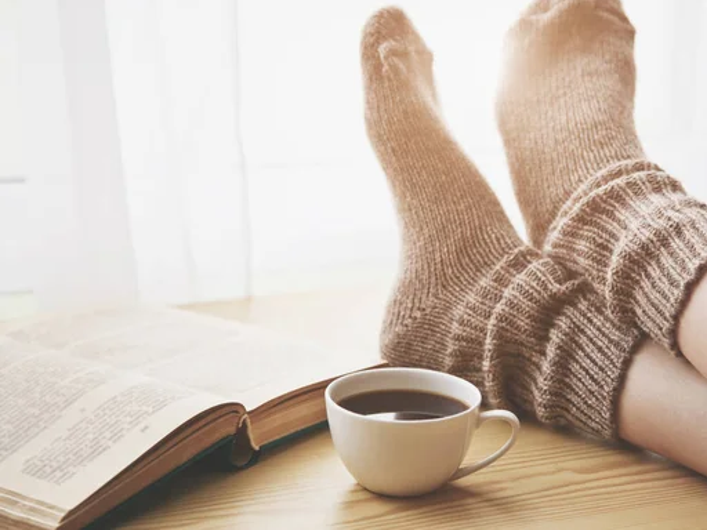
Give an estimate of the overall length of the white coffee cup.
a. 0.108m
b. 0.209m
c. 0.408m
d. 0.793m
a

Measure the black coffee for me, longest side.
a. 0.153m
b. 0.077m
b

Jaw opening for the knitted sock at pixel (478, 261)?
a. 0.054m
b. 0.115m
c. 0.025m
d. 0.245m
b

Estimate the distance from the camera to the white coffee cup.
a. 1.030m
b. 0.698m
b

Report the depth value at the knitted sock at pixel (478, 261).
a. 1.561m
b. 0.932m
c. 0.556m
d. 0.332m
b

